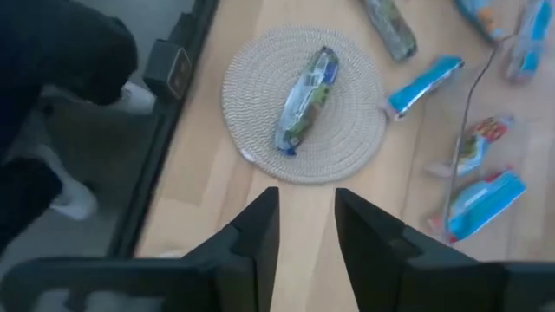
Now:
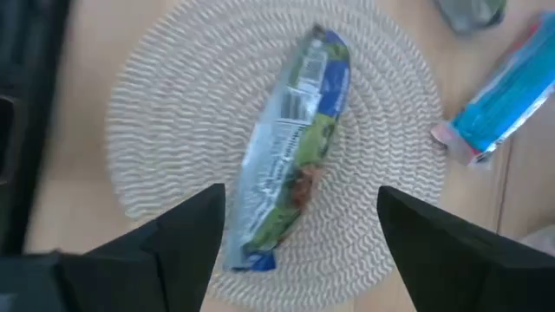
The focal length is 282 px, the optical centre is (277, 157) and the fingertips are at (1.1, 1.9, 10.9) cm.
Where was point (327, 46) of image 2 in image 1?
[328, 55]
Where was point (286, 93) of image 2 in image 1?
[308, 75]
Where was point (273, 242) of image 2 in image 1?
[297, 139]
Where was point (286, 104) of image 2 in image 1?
[308, 79]
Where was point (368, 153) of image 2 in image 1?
[346, 110]
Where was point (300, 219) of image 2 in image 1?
[311, 131]
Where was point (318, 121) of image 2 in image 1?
[322, 86]
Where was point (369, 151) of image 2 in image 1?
[346, 109]
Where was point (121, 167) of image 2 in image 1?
[228, 100]
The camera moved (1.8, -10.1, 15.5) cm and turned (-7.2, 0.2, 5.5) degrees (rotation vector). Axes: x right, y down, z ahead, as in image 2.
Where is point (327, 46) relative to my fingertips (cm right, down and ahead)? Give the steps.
In image 1: (328, 55)
Lens distortion: small
Corrected for the turn = (328, 55) rotated by (7.2, -0.2, -5.5) degrees = (318, 8)
Shift in y = 8 - 46 = -38 px
Pixels from centre = 8 - 157 = -149 px
Depth = (focal length * move down - pixels from centre * move ahead) / shift = (282 * (-10.1) - (-149) * 15.5) / (-38) = (-2848.2 - (-2309.5)) / (-38) = -538.7 / (-38) = 14.2 cm
Right of the camera = (x - centre x) * depth / focal length = (327 - 277) * 14.2 / 282 = 2.5 cm
Down from the camera = (y - centre y) * depth / focal length = (46 - 157) * 14.2 / 282 = -5.6 cm
Offset = (right, down, depth) - fingertips = (2.5, -5.6, 14.2) - (1.1, 1.9, 10.9) = (1.4, -7.5, 3.3) cm
If I closed now, would that point be between the fingertips? no
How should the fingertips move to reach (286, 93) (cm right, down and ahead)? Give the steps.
In image 1: (308, 75)
Lens distortion: small
Corrected for the turn = (308, 75) rotated by (7.2, -0.2, -5.5) degrees = (298, 32)
Shift in y = 32 - 93 = -61 px
Pixels from centre = 32 - 157 = -125 px
Depth = (focal length * move down - pixels from centre * move ahead) / shift = (282 * (-10.1) - (-125) * 15.5) / (-61) = (-2848.2 - (-1937.5)) / (-61) = -910.7 / (-61) = 14.9 cm
Right of the camera = (x - centre x) * depth / focal length = (286 - 277) * 14.9 / 282 = 0.5 cm
Down from the camera = (y - centre y) * depth / focal length = (93 - 157) * 14.9 / 282 = -3.4 cm
Offset = (right, down, depth) - fingertips = (0.5, -3.4, 14.9) - (1.1, 1.9, 10.9) = (-0.6, -5.3, 4.0) cm
If I closed now, would that point be between the fingertips? no
